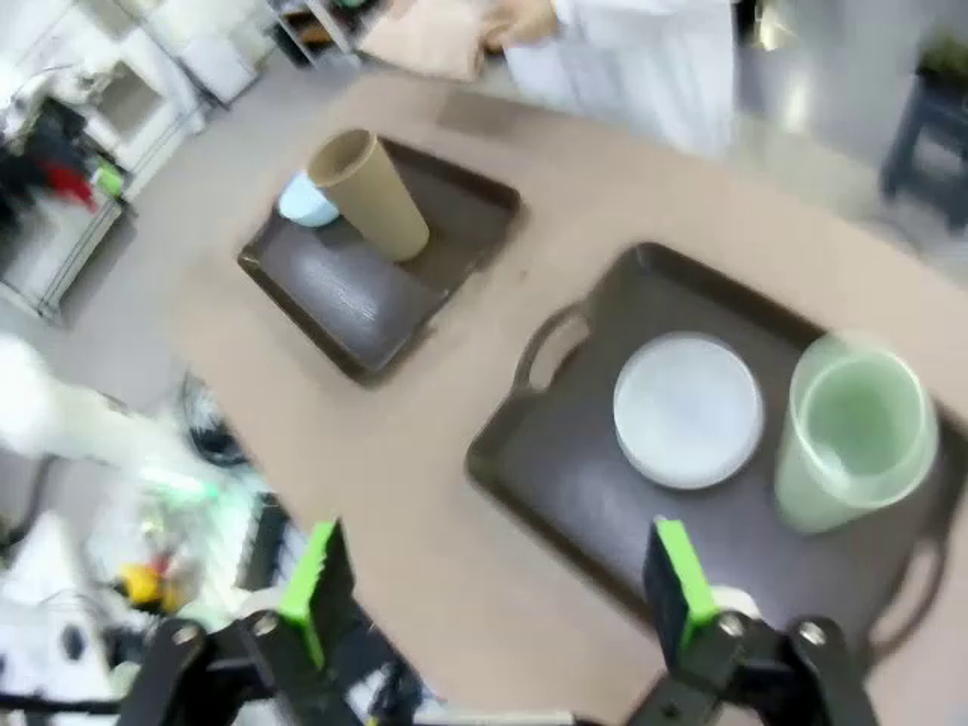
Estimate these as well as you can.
[request] Confirm or deny: the tan cup @ (365, 177) is wider than 160 millimeters. True or false?
[reply] False
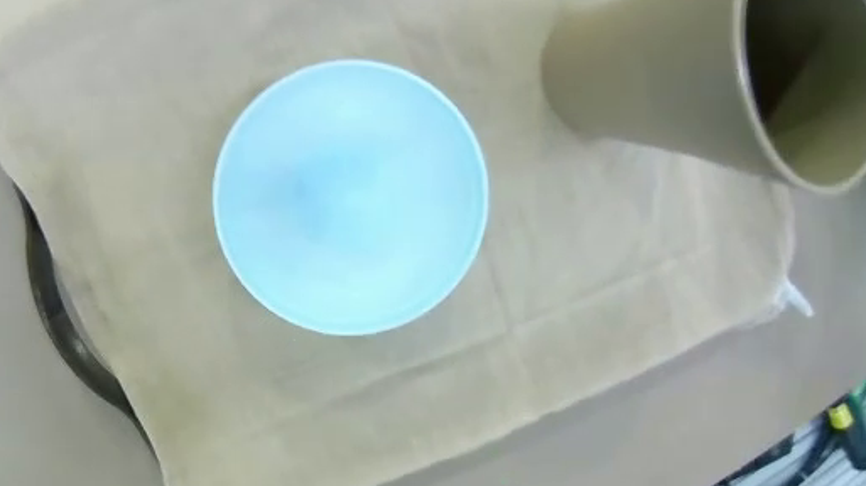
[request] Confirm or deny: the blue bowl is wider than 260 millimeters. True or false?
[reply] False
